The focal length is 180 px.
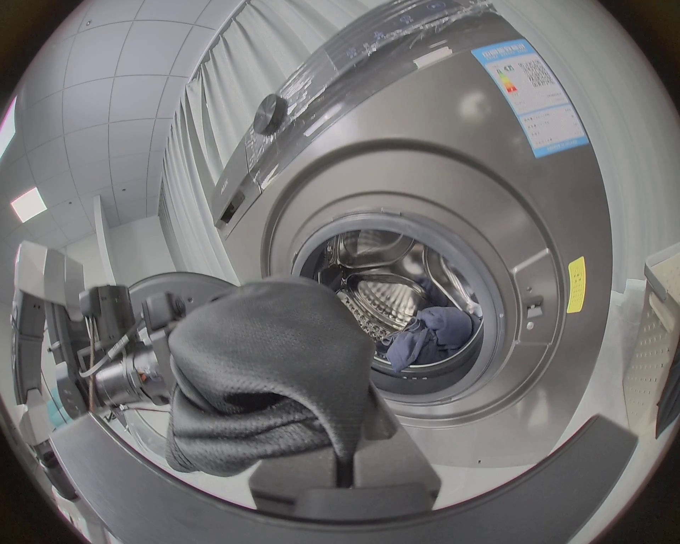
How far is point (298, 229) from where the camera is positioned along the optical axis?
0.26 metres

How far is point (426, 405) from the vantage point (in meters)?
0.25

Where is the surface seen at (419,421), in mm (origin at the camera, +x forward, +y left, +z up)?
(265, -147, -277)

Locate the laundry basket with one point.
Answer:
[655, 339]

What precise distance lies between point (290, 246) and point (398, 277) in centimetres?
33.4

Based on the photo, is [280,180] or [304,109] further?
[280,180]

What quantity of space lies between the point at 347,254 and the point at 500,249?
469mm

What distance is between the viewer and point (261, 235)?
29.6 cm

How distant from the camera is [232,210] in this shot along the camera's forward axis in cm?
32.5

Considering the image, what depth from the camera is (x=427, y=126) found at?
123 mm

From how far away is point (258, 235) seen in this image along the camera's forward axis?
0.987ft

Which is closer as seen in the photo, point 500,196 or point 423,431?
point 500,196

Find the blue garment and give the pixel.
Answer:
[432, 333]

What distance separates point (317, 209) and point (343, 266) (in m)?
0.39

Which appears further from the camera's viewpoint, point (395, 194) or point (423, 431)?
point (423, 431)

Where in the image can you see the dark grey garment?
(269, 354)

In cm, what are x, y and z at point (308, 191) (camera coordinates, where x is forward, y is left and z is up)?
(22.4, 4.1, 10.3)

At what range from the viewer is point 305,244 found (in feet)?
0.84

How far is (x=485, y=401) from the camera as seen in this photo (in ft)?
0.61

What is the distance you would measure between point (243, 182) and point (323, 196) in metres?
0.15
